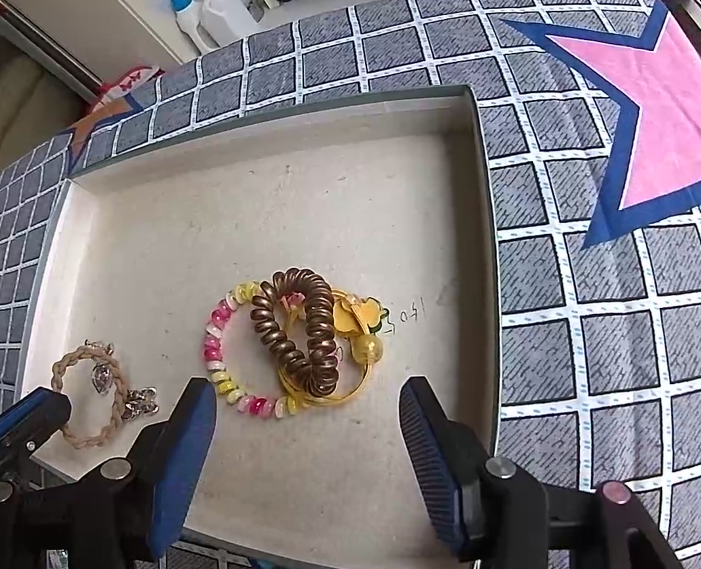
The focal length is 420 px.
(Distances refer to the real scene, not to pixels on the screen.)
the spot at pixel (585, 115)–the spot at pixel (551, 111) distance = 20 millimetres
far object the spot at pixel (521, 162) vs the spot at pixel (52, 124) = The spot at pixel (52, 124)
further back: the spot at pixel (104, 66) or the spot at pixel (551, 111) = The spot at pixel (104, 66)
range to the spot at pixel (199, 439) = 98 millimetres
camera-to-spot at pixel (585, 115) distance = 184 millimetres
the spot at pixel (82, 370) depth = 237 millimetres
